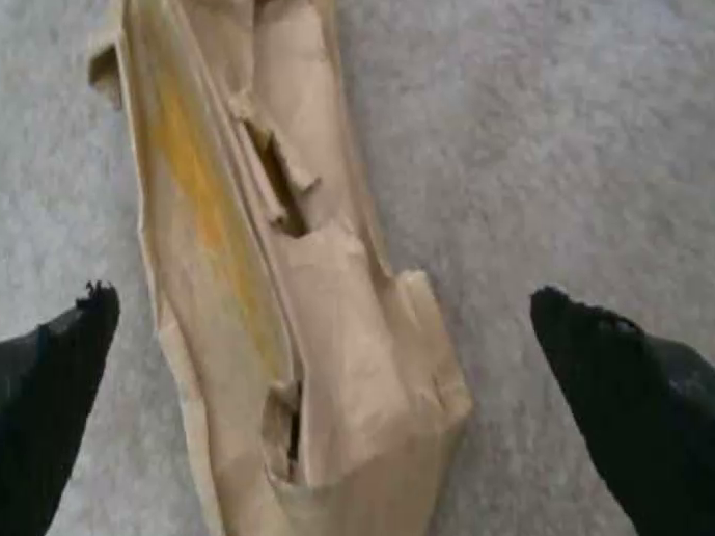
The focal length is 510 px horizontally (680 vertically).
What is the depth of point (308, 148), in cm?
15.7
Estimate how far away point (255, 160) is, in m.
0.142
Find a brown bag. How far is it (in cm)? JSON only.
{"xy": [325, 400], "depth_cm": 13.6}
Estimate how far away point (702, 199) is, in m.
0.162
